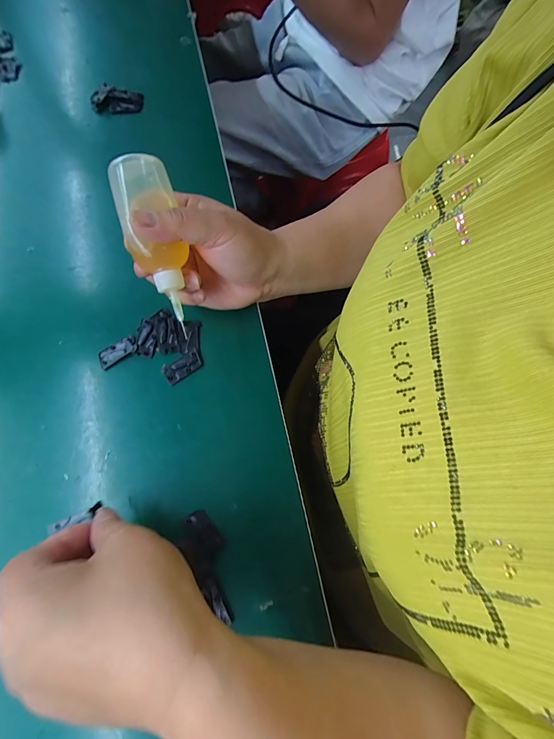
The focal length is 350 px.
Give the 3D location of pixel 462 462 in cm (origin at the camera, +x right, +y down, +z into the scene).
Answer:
(8.3, 4.2, 15.8)

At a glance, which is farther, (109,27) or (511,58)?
(109,27)

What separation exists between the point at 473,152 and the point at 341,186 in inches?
26.69

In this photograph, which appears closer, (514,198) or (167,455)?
(514,198)

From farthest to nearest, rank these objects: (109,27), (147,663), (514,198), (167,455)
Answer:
(109,27), (167,455), (514,198), (147,663)

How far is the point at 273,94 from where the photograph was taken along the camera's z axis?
1.923 feet

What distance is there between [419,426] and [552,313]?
7.5 centimetres

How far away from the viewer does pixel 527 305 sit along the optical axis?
16.2 cm

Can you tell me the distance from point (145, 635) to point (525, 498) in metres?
0.164

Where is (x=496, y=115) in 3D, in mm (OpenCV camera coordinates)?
(117, -135, 187)

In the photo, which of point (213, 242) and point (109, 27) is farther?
point (109, 27)

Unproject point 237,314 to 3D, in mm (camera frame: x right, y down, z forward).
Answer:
(-35, -49, 317)

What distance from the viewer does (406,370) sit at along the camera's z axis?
0.622 ft

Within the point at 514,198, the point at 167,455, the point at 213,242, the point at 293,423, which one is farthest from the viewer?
the point at 293,423

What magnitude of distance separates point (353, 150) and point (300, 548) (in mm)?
675

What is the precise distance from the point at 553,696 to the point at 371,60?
2.523ft

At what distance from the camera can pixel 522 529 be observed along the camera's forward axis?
0.428 ft

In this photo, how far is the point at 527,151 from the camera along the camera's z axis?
0.550 ft

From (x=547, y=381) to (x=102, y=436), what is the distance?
0.958 ft

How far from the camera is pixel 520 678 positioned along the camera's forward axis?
0.125m

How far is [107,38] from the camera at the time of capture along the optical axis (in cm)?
45.7

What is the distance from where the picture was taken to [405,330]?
196 millimetres

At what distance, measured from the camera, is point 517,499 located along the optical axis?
137 mm
